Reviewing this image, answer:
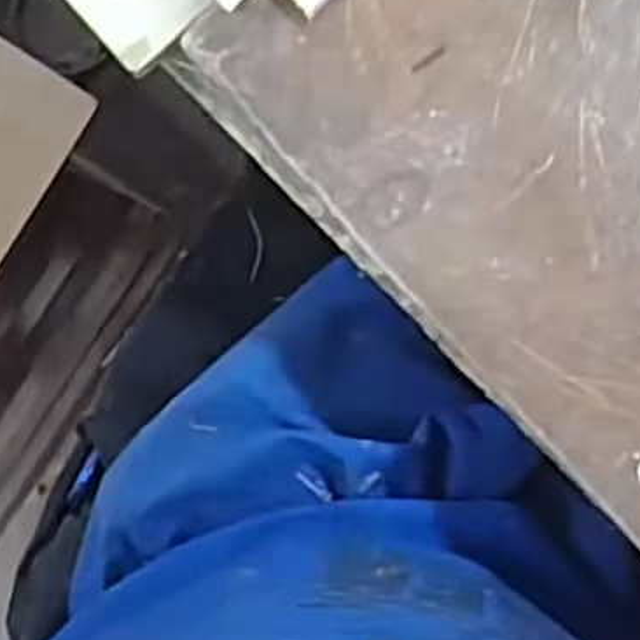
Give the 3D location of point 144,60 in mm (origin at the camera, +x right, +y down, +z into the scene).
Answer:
(-75, -111, 442)

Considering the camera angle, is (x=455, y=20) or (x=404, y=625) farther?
(x=455, y=20)

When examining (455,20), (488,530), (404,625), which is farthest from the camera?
(488,530)

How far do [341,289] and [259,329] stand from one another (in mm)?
45

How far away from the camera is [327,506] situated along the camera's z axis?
1.624ft

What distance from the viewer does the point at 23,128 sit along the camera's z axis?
750mm

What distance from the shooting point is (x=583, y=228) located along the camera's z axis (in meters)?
0.404

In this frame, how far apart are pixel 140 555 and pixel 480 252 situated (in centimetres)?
21.0

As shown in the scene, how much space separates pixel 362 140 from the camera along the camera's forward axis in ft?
1.374

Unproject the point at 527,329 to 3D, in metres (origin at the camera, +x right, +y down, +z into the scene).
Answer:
(0.081, 0.004, 0.409)

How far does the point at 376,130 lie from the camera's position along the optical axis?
418mm

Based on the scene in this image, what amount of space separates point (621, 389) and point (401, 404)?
0.423ft

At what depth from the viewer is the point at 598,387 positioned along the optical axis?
404 mm

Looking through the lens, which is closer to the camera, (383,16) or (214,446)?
(383,16)

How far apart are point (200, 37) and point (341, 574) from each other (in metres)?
0.225

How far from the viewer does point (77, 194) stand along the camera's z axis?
2.754 feet

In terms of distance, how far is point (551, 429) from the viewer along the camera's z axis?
0.407m

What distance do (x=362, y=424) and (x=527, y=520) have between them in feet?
0.299

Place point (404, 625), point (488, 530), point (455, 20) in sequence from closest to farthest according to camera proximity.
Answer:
point (404, 625), point (455, 20), point (488, 530)

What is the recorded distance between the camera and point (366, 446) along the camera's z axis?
48.7 cm

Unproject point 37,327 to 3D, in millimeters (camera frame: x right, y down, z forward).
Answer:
(-238, 6, 891)

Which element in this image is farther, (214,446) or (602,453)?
(214,446)

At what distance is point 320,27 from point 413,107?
0.051 m
